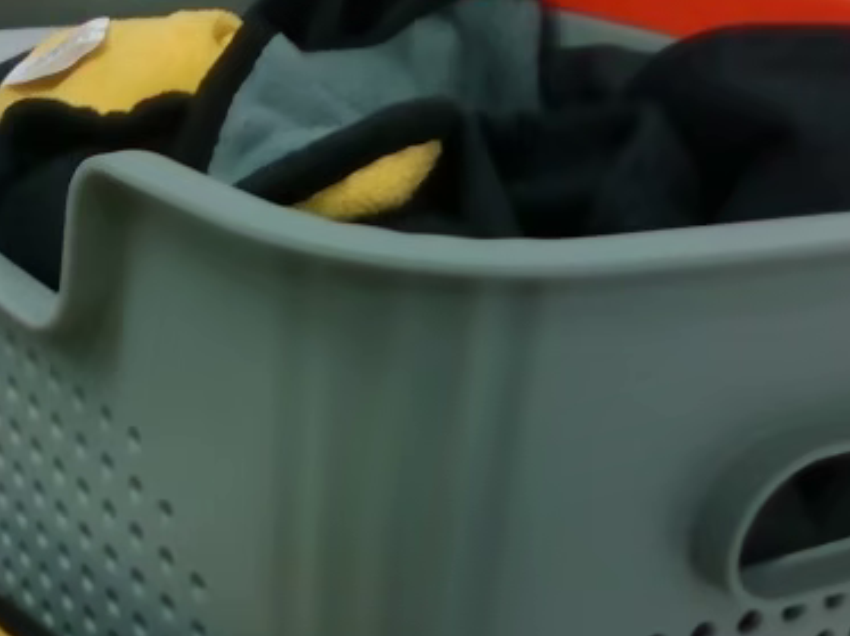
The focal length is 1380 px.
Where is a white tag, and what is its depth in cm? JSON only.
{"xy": [44, 64], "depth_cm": 40.4}
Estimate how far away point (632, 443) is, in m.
0.200
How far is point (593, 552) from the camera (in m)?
0.210
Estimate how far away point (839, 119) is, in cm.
24.8
